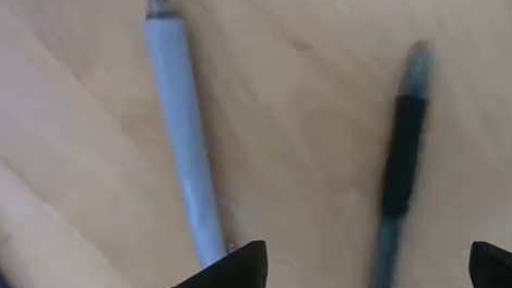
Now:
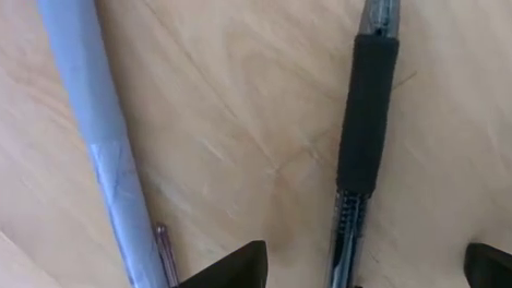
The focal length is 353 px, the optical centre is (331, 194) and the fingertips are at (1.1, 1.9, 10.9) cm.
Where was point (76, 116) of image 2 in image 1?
[177, 158]
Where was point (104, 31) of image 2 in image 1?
[197, 92]
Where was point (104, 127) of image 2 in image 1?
[195, 167]
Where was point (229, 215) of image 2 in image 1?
[290, 234]
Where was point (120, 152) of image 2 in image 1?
[206, 186]
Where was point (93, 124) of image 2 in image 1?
[189, 166]
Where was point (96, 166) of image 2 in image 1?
[186, 198]
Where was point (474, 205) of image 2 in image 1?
[487, 221]
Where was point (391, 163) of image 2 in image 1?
[422, 190]
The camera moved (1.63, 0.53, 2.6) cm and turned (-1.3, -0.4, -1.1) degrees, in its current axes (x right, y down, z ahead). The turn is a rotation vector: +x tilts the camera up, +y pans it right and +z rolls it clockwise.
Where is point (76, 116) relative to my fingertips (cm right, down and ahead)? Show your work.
Match in image 1: (177, 158)
Lens distortion: small
Corrected for the turn = (177, 158) rotated by (1.3, 0.4, 1.1) degrees = (180, 147)
Parallax in x = 180 - 76 = 104 px
Pixels from centre = 180 - 331 = -151 px
Depth = (focal length * move right - pixels from centre * move ahead) / parallax = (353 * 1.63 - (-151) * 2.6) / 104 = (575.39 - (-392.6)) / 104 = 967.99 / 104 = 9.3 cm
Right of the camera = (x - centre x) * depth / focal length = (76 - 331) * 9.3 / 353 = -6.7 cm
Down from the camera = (y - centre y) * depth / focal length = (116 - 194) * 9.3 / 353 = -2.1 cm
Offset = (right, down, depth) - fingertips = (-6.7, -2.1, 9.3) - (1.1, 1.9, 10.9) = (-7.8, -4.0, -1.6) cm
Would the fingertips close on that exact spot? no
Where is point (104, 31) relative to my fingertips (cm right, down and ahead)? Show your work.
Match in image 1: (197, 92)
Lens distortion: small
Corrected for the turn = (197, 92) rotated by (1.3, 0.4, 1.1) degrees = (201, 81)
Parallax in x = 201 - 104 = 97 px
Pixels from centre = 201 - 331 = -130 px
Depth = (focal length * move right - pixels from centre * move ahead) / parallax = (353 * 1.63 - (-130) * 2.6) / 97 = (575.39 - (-338)) / 97 = 913.39 / 97 = 9.4 cm
Right of the camera: about -6.2 cm
Down from the camera: about -4.4 cm
Offset = (right, down, depth) - fingertips = (-6.2, -4.4, 9.4) - (1.1, 1.9, 10.9) = (-7.3, -6.3, -1.5) cm
Would the fingertips close on that exact spot? no
